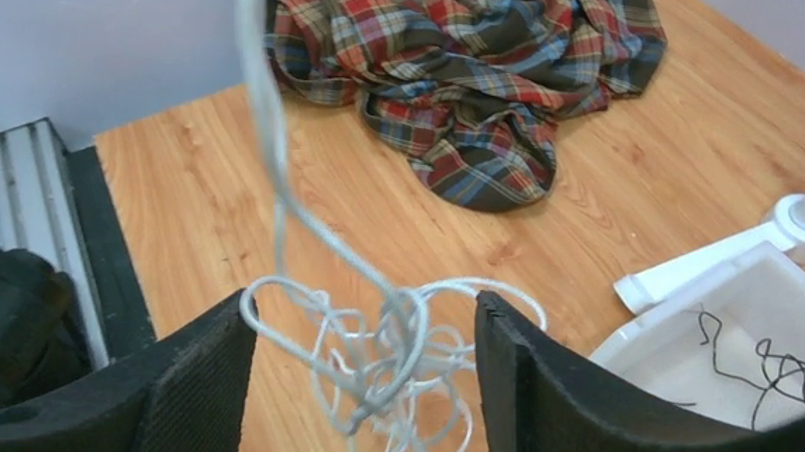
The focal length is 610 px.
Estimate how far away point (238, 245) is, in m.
0.529
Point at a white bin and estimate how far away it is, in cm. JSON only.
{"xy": [759, 293], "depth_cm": 43.7}
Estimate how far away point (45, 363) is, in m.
0.387
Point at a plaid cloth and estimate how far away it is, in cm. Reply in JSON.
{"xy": [482, 57], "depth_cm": 58.6}
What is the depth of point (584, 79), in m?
0.573
